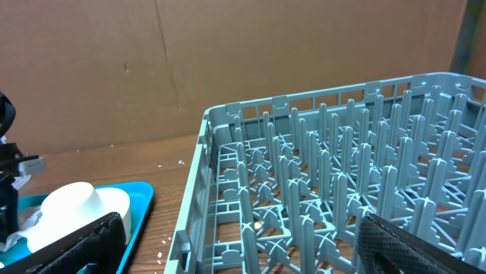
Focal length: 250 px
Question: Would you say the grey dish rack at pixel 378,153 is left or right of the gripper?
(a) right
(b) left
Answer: (a)

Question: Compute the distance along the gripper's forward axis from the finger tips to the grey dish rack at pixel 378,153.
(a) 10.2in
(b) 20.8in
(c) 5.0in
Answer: (a)

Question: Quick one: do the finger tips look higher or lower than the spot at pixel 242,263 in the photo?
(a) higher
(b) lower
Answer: (a)

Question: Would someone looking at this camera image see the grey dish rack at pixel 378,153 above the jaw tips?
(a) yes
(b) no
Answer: (a)

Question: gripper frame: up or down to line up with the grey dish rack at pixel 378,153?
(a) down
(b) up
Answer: (a)

